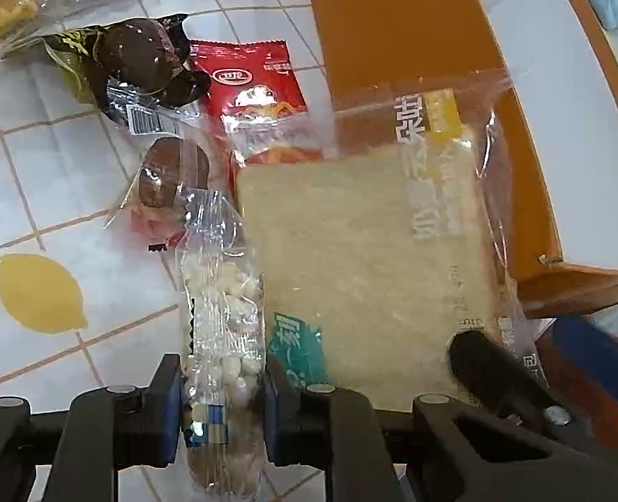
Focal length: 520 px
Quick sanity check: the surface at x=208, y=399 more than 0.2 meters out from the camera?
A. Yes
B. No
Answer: B. No
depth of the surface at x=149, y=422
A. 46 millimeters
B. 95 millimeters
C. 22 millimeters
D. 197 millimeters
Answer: B. 95 millimeters
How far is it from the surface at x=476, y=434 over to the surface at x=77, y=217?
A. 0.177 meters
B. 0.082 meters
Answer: A. 0.177 meters
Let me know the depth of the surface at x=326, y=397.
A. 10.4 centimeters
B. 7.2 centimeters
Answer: A. 10.4 centimeters
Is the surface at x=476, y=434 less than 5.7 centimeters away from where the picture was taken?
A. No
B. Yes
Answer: A. No
